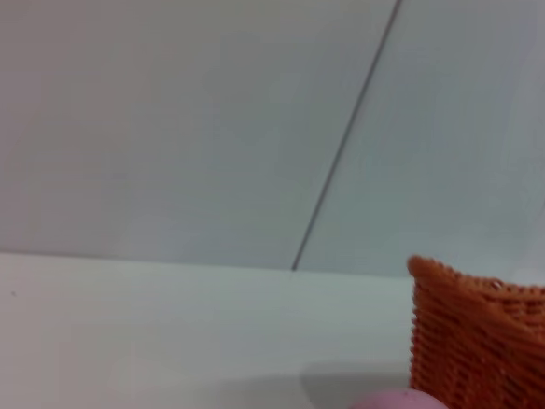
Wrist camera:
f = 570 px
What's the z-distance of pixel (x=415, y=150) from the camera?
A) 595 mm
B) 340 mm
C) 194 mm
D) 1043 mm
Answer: A) 595 mm
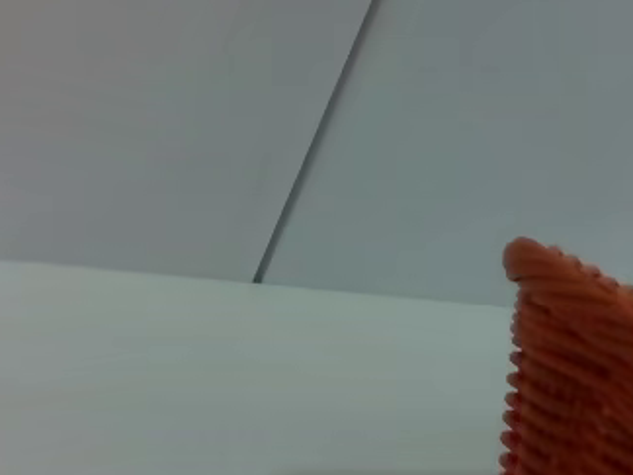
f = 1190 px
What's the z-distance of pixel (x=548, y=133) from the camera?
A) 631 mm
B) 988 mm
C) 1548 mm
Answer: A) 631 mm
